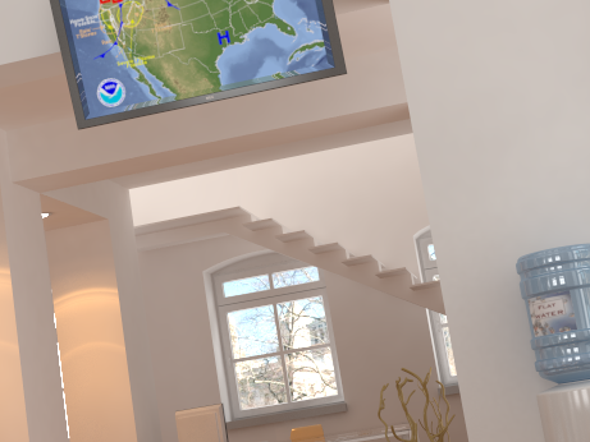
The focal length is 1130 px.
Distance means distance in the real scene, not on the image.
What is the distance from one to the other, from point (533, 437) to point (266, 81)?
211cm

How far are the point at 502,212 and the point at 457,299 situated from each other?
0.46 metres

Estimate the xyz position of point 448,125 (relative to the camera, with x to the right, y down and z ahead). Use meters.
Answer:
(0.74, -0.46, 5.42)

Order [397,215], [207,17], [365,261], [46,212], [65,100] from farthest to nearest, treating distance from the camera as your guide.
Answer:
[397,215]
[365,261]
[46,212]
[65,100]
[207,17]

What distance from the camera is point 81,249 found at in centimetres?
1049

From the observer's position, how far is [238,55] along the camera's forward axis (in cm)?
557

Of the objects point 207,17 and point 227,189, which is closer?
point 207,17

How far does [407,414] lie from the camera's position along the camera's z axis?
5.39 metres

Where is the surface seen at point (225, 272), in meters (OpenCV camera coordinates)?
(-0.76, 0.57, 12.54)

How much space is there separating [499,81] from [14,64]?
252 cm

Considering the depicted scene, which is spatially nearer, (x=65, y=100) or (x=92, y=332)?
(x=65, y=100)

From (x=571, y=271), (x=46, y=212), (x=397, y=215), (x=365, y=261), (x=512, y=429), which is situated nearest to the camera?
(x=571, y=271)

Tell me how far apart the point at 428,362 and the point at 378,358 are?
51 centimetres

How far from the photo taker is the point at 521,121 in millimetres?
5358

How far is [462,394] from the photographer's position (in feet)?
17.2

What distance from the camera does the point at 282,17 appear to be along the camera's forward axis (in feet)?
18.1

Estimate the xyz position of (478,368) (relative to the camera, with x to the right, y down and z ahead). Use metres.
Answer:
(0.85, 0.68, 5.24)

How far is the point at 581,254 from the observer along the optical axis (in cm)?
481

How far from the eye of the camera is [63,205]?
957cm

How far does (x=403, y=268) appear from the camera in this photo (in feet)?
35.0

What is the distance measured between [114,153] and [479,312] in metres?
3.90

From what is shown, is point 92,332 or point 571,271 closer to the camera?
point 571,271

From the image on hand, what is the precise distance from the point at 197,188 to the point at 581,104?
745 centimetres
